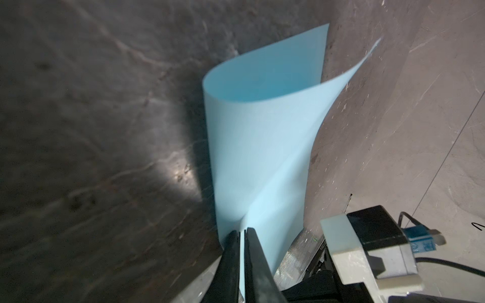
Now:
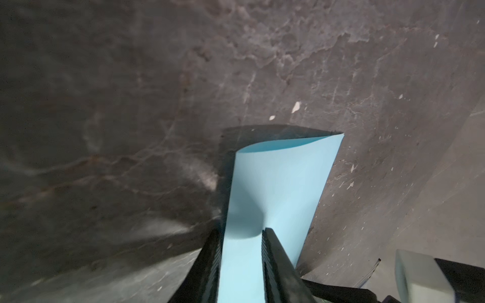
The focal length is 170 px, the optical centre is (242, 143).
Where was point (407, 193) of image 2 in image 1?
[372, 126]
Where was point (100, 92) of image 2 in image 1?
out of view
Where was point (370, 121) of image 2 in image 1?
[363, 25]
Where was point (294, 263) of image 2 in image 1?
[303, 196]
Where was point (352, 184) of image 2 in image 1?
[345, 106]
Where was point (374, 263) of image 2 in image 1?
[348, 198]
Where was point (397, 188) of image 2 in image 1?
[368, 119]
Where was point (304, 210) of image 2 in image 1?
[313, 131]
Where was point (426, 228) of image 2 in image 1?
[383, 157]
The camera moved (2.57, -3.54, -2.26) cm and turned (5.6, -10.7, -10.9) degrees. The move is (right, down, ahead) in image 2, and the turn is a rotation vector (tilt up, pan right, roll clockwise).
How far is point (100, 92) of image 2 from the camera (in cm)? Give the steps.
In image 1: out of view, so can't triangulate
Depth ≈ 4.8 cm
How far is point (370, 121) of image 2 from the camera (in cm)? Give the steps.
In image 1: (363, 25)
Lens distortion: small, but non-square pixels can throw off triangulation
Depth ≈ 14.2 cm
